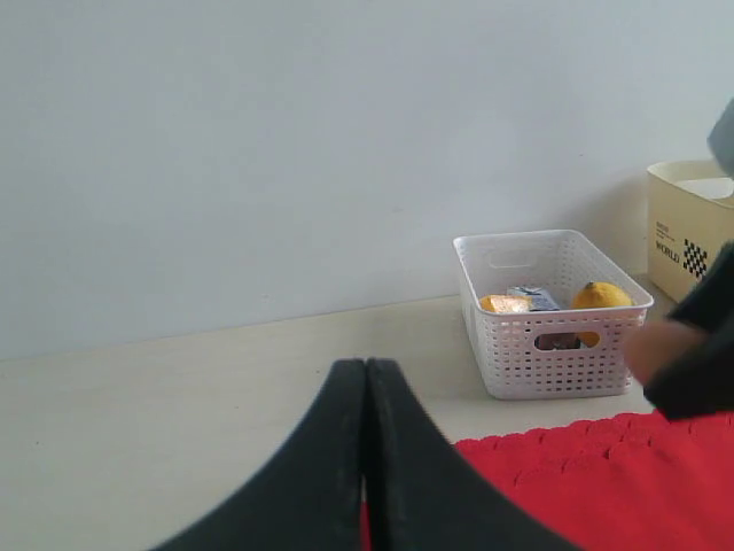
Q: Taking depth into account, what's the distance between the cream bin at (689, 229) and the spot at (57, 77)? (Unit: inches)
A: 24.1 inches.
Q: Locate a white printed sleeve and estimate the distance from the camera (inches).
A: I'd need a view that shows the white printed sleeve, and this one doesn't.
